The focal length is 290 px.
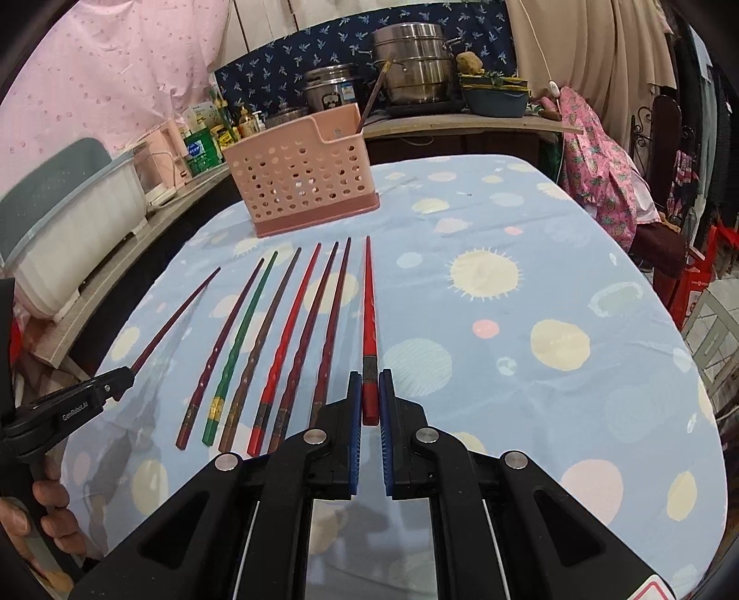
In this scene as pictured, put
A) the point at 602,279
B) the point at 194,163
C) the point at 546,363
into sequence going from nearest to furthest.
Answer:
1. the point at 546,363
2. the point at 602,279
3. the point at 194,163

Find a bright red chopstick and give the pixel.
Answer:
[368, 314]

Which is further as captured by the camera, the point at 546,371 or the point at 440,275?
the point at 440,275

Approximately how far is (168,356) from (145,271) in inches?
25.70

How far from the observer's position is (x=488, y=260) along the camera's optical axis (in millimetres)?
243

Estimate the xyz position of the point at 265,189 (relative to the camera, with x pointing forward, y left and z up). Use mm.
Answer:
(340, 141, 161)

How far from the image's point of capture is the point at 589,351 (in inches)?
6.10

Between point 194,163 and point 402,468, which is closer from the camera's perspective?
point 402,468

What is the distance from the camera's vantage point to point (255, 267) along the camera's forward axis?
0.33 meters

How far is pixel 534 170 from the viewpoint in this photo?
15.34 inches

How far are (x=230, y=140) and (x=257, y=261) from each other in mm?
1027

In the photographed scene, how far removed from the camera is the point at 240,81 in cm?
97.2

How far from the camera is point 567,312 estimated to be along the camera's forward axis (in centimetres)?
18.2

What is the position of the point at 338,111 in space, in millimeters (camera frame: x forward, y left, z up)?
(318, 45, 270)

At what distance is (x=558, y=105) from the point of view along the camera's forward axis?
734 millimetres

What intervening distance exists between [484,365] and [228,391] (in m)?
0.19

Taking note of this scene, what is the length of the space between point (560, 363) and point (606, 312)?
0.07 metres

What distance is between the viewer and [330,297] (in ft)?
0.83
